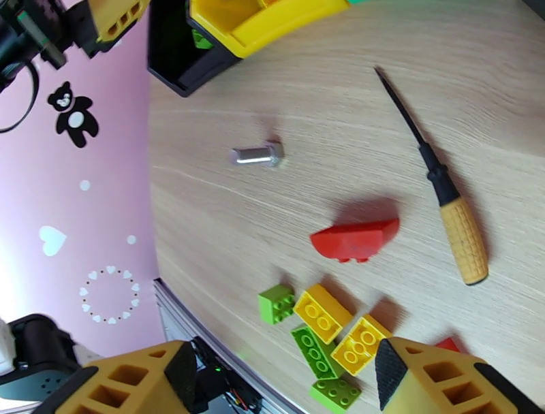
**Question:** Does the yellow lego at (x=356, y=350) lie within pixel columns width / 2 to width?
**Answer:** yes

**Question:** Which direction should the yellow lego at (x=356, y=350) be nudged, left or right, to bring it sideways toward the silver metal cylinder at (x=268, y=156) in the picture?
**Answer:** left

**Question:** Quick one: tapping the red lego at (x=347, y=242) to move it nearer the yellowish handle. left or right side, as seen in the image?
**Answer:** left

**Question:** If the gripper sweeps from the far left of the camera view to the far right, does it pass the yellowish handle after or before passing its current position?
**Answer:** after

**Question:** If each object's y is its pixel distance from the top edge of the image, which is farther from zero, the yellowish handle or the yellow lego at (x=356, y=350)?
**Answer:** the yellow lego

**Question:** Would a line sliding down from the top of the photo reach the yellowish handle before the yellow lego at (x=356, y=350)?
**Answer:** yes

